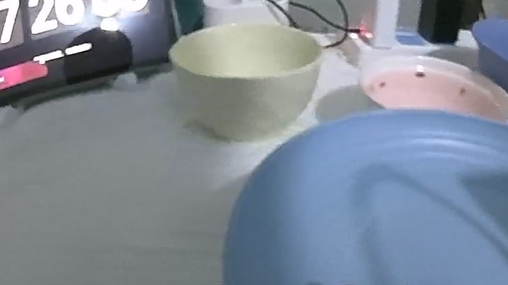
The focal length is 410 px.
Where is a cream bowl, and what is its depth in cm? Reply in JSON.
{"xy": [245, 80], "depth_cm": 26.3}
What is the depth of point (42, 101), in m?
0.367
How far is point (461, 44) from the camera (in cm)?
43.6
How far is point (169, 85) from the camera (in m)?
0.386
